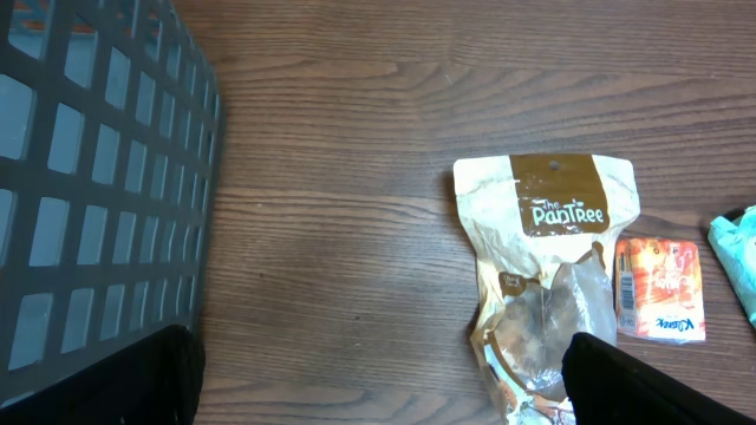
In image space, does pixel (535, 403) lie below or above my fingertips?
below

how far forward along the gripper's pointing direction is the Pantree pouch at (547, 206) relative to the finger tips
18.4 centimetres

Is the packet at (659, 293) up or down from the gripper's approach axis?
down

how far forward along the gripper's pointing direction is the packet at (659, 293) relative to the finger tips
16.3 centimetres

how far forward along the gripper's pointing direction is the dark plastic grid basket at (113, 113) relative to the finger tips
10.7 centimetres

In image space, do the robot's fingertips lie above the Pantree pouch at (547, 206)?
no

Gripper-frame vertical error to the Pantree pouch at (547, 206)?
4.6 centimetres down

